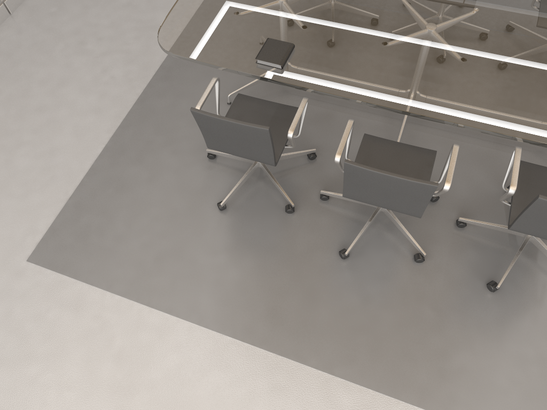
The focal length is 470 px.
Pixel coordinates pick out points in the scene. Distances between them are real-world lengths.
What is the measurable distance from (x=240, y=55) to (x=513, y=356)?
2.16m

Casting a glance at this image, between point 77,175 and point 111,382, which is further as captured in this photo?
point 77,175

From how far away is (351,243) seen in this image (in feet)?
9.23

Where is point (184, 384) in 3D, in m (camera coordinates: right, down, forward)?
(-0.46, 0.93, 2.46)

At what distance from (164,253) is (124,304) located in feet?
1.21

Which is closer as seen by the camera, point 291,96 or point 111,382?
point 111,382

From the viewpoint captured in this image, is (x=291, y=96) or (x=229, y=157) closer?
(x=229, y=157)

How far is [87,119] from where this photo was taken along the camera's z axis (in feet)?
11.3

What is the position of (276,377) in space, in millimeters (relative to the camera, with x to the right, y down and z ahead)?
(15, 891, 2450)

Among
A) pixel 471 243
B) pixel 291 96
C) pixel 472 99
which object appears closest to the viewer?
pixel 472 99

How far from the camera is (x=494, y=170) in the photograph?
3.02m

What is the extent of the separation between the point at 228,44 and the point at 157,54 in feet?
4.17

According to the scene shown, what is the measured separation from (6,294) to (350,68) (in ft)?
7.72

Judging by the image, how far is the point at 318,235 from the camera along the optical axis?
2850 millimetres

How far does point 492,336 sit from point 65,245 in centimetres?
251

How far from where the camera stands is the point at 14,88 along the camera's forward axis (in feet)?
12.0

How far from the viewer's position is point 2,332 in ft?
8.70

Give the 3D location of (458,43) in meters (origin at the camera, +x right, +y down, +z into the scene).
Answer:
(1.02, -0.89, 2.61)

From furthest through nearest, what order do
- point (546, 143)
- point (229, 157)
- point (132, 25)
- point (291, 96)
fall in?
point (132, 25) > point (291, 96) > point (229, 157) > point (546, 143)

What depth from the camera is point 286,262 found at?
2.77 metres

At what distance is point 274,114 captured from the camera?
9.20ft

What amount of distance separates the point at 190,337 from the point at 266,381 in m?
0.48

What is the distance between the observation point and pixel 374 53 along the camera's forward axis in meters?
2.60
